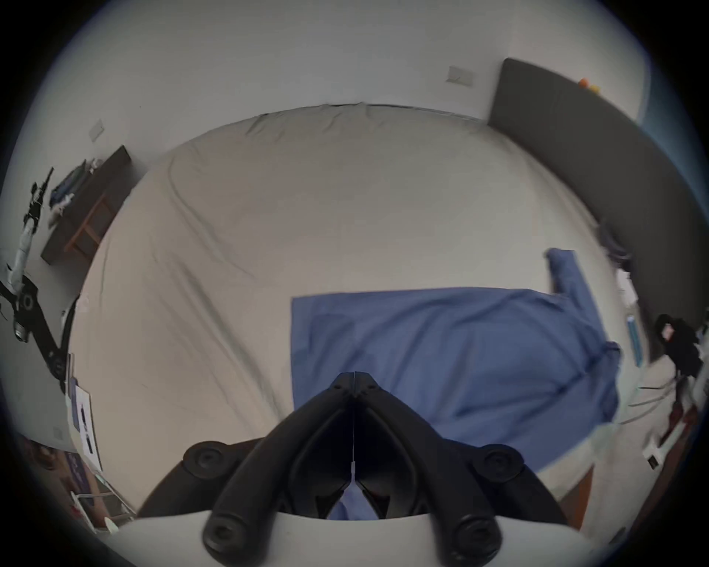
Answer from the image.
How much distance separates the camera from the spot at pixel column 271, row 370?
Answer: 0.249 m
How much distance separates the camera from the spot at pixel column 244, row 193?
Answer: 0.442 m
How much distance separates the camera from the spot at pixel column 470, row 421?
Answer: 0.208 m
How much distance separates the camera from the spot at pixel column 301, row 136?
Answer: 0.605 m
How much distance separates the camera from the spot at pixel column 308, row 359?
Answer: 0.255 m
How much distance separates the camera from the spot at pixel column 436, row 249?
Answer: 0.345 m
